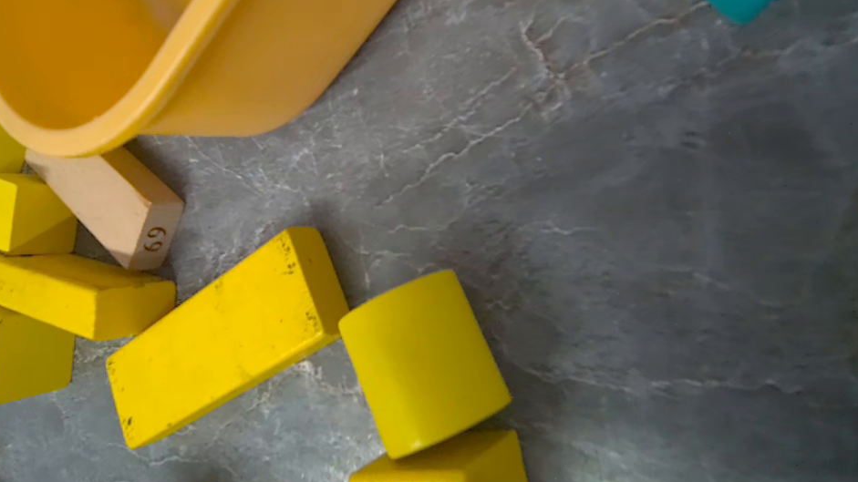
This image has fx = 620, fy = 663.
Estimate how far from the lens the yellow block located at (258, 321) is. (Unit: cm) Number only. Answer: 16.9
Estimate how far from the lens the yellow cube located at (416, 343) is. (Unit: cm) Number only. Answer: 13.1
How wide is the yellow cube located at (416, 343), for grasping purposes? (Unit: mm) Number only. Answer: 28
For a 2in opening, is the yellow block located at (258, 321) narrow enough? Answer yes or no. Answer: yes
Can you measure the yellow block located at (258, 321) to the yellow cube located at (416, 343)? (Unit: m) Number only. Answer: 0.056
